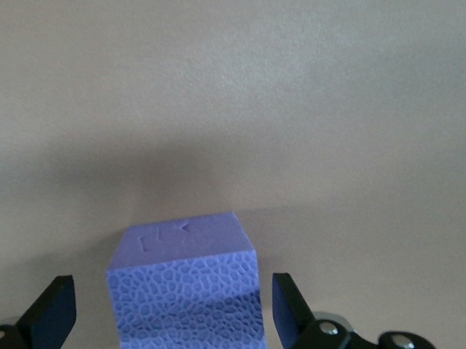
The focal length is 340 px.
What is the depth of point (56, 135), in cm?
18.3
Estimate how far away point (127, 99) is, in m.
0.182
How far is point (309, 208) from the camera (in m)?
0.190
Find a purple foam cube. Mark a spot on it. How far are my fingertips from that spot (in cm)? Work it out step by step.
Where the fingertips would meet: at (173, 280), depth ≈ 16.4 cm
Purple foam cube: at (183, 275), depth ≈ 13.6 cm
Forward = object depth - fingertip depth = 13.6 - 16.4 = -2.8 cm
Right of the fingertips ≈ 0.6 cm
Down from the fingertips ≈ -1.2 cm
Distance = sqrt(forward^2 + right^2 + down^2) = sqrt((-2.8)^2 + 0.6^2 + (-1.2)^2) = 3.1 cm
